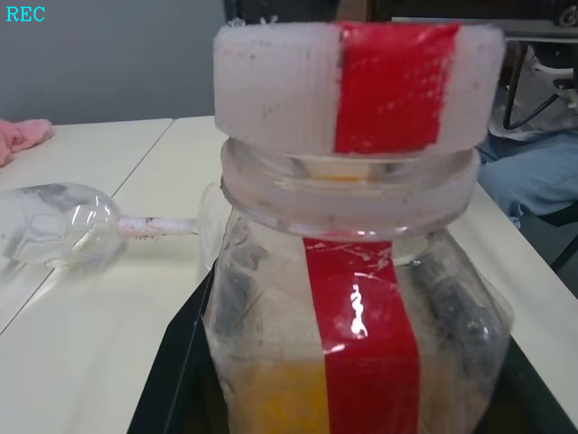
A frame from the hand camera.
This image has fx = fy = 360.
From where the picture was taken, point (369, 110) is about 6 cm away.
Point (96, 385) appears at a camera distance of 21 cm.
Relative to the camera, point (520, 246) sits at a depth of 29 cm.
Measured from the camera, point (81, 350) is 24 cm away.
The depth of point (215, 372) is 6 cm.
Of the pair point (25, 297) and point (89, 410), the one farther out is point (25, 297).
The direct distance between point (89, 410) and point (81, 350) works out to 5 cm.
